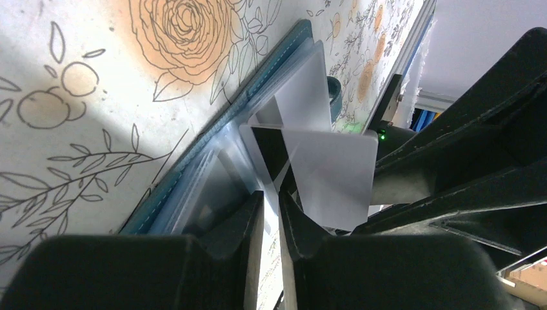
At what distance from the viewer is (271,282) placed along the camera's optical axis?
8.96 inches

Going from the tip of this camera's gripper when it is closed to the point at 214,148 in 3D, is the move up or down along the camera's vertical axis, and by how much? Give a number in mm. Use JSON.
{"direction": "up", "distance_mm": 22}

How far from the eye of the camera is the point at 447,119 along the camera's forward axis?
0.13 meters

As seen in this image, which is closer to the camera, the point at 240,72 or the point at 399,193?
the point at 240,72

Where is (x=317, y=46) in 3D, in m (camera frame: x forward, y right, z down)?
(0.143, 0.022, -0.057)

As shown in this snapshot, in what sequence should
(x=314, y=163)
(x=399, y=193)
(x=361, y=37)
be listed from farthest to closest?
(x=361, y=37), (x=399, y=193), (x=314, y=163)

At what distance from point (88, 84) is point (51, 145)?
1.7 cm

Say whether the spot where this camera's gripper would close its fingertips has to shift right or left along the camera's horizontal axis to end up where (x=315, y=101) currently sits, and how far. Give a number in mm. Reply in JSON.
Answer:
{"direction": "right", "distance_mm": 24}

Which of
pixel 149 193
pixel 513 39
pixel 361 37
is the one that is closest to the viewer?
pixel 149 193

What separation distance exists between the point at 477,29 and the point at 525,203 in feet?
1.71

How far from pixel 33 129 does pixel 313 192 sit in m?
0.10

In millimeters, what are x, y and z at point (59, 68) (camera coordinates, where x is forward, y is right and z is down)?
(63, -50, -21)

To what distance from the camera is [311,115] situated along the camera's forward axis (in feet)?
0.50

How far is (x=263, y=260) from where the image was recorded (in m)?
0.20

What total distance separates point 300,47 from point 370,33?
0.13m

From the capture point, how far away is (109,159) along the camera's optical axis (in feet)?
0.26

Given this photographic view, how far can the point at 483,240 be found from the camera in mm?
125

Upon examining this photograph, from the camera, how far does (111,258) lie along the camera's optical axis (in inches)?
1.28

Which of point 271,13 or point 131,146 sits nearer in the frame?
point 131,146

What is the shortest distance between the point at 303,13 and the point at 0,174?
134 millimetres

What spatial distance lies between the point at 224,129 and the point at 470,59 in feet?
1.98

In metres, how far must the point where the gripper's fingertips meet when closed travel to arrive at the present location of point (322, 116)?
0.05

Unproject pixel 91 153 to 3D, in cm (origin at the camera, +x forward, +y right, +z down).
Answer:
(7.5, -5.0, -0.1)

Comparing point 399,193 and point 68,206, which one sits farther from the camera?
point 399,193

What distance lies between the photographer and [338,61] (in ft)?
0.65

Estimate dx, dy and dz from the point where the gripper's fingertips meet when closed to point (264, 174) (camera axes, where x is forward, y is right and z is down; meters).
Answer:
(-0.014, -0.003, -0.011)

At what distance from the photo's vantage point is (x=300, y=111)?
0.14m
